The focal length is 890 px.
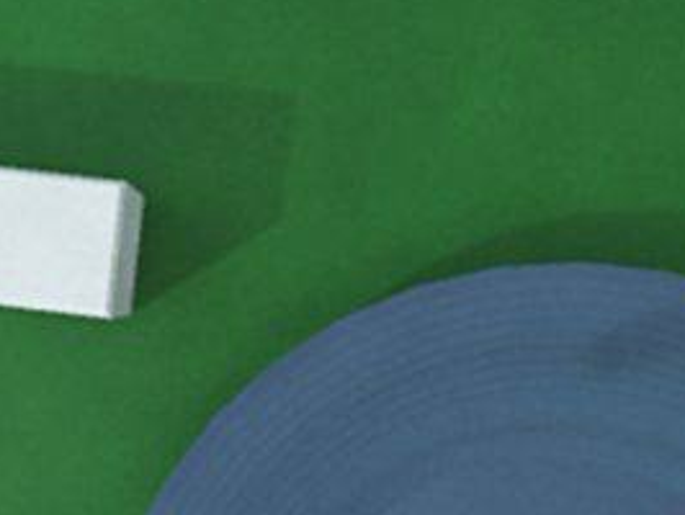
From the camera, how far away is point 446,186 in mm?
209

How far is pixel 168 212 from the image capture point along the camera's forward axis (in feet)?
0.67

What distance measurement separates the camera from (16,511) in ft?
0.65

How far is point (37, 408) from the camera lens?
198 mm

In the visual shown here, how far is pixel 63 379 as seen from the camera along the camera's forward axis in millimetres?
199

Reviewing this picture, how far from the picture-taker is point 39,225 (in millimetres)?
173

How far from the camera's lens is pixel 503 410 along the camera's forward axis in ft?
0.65

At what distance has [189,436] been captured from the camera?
20.1 cm
